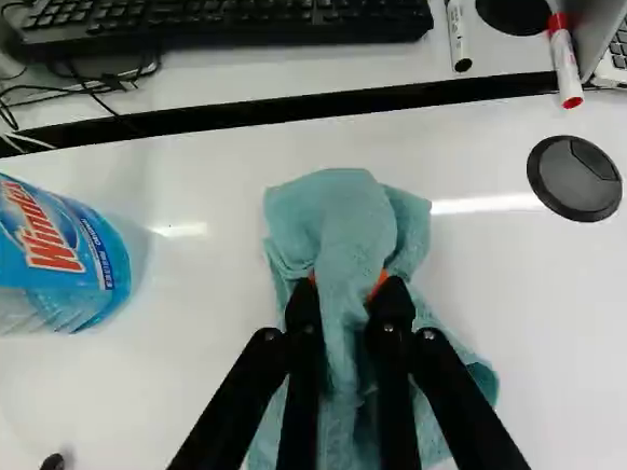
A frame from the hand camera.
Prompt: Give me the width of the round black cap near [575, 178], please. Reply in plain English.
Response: The round black cap near [575, 178] measures 9.0cm across.

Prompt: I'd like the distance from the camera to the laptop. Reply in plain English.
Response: The laptop is at a depth of 20.9cm.

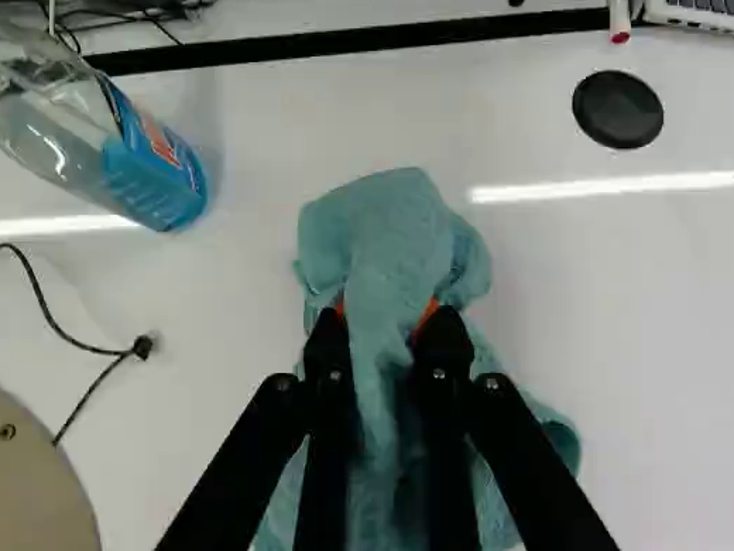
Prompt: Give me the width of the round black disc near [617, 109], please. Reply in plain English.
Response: The round black disc near [617, 109] measures 9.0cm across.

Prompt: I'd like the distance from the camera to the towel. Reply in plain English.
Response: The towel is at a depth of 13.1cm.

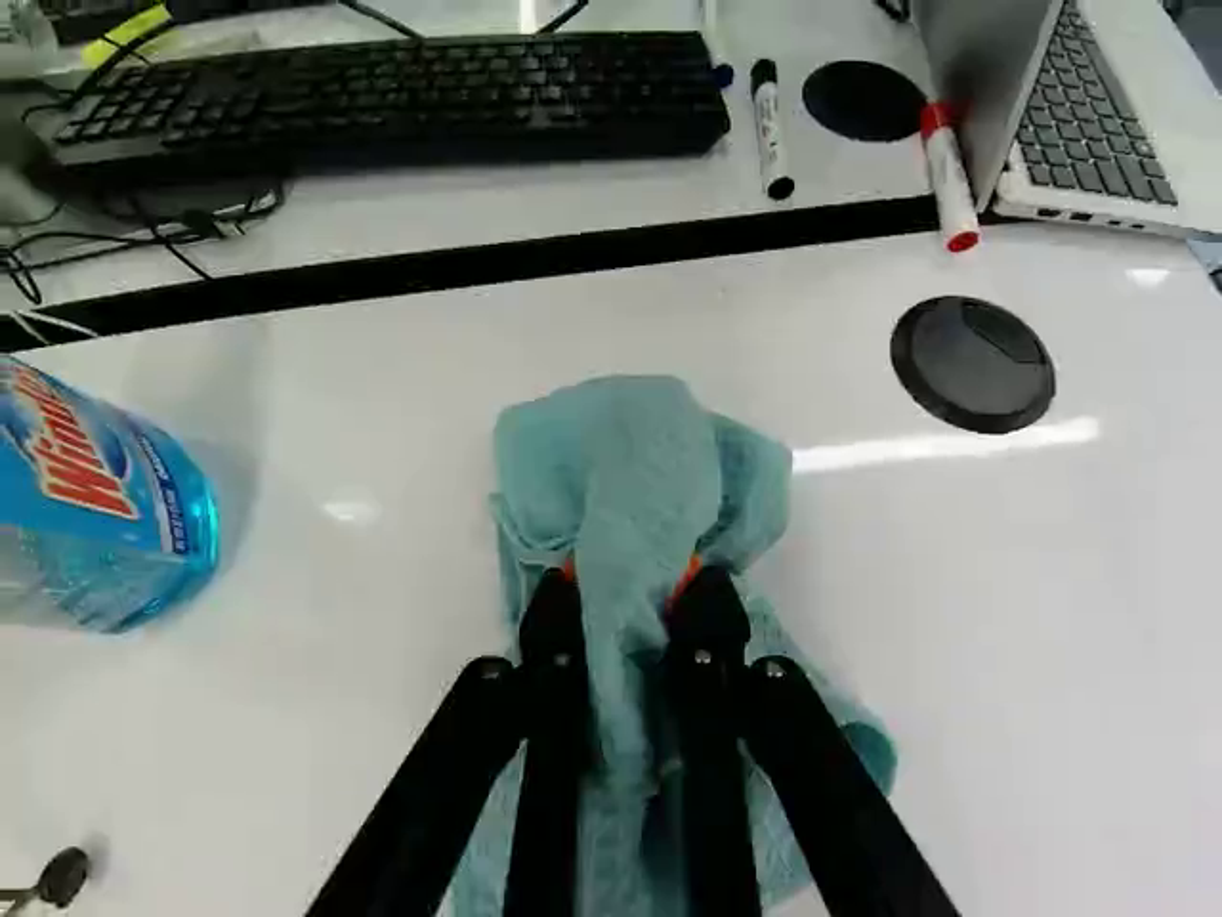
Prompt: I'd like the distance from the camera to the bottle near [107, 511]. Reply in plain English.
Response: The bottle near [107, 511] is at a depth of 17.1cm.

